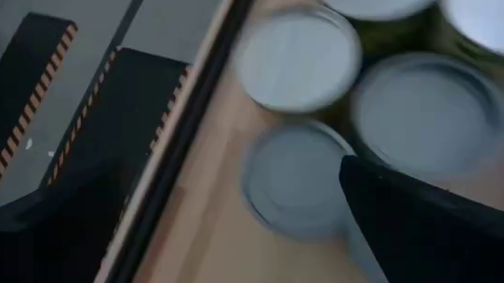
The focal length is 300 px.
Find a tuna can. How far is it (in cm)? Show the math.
Pixel: (291, 190)
Edges: (290, 236), (301, 124)
Span in pixels = sqrt((301 - 290)^2 + (236 - 124)^2) = 113 px
True span ≈ 6.0 cm
Depth = focal length * true span / span in pixels = 300 * 6.0 / 113 = 15.9 cm
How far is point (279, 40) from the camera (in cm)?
17.4
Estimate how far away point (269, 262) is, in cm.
22.6
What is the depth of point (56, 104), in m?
1.430
